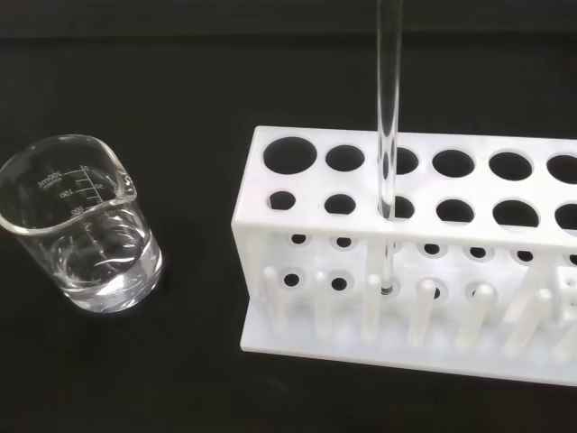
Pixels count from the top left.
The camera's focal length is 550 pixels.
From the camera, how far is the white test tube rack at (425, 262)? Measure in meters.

0.351 m

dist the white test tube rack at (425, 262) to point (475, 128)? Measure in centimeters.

13.2 cm

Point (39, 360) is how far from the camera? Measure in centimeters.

33.4 cm

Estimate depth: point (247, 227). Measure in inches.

10.9 in

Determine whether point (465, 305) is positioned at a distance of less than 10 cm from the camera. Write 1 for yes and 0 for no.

0

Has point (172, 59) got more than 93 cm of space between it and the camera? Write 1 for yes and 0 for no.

0

